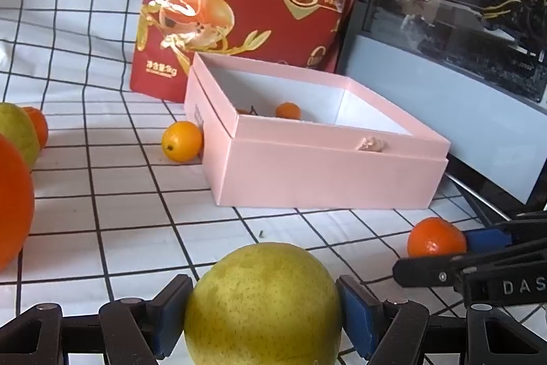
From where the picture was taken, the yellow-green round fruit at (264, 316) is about 11 centimeters away.
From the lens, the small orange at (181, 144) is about 30 centimeters away.
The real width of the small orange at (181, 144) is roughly 3 centimeters.
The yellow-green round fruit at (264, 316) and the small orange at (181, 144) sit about 21 centimeters from each other.
